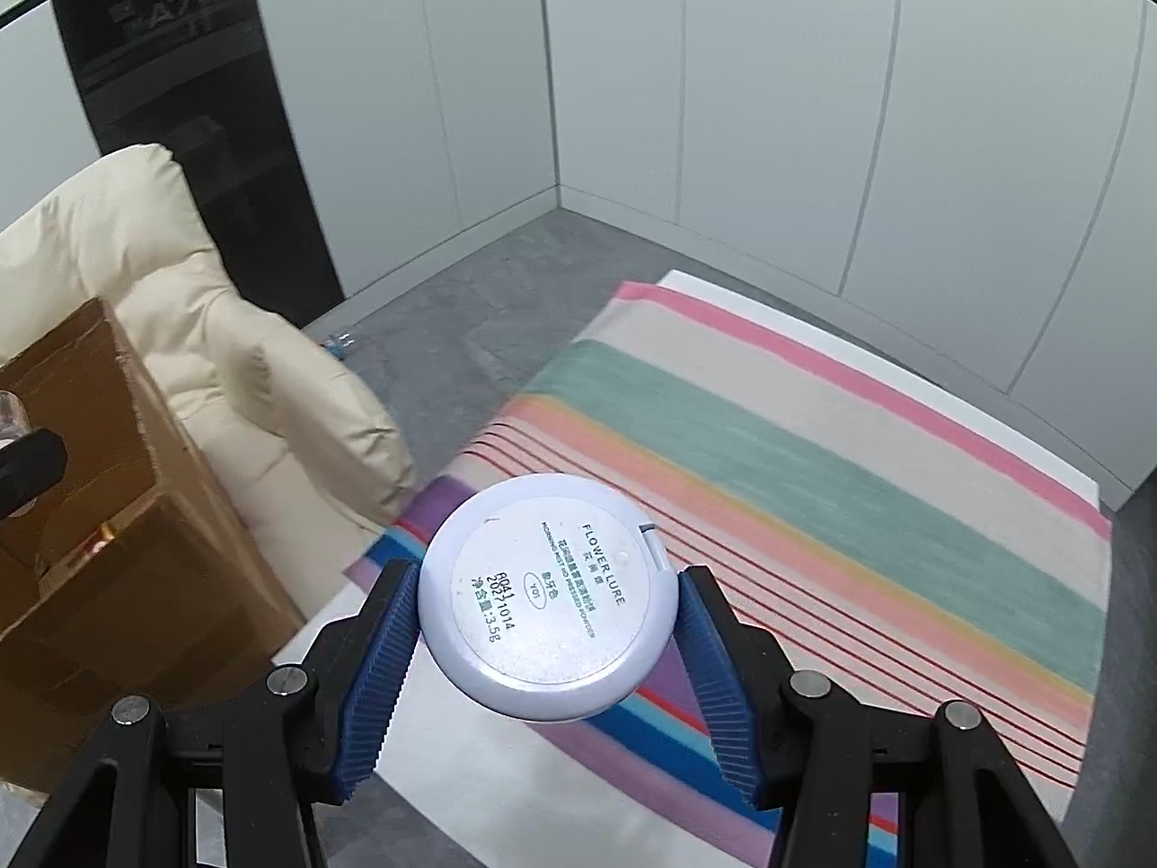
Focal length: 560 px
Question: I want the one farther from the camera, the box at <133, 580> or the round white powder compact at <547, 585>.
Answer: the box

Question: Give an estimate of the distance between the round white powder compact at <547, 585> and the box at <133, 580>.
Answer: 24.1 cm

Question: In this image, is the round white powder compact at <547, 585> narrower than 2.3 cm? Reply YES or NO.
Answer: NO

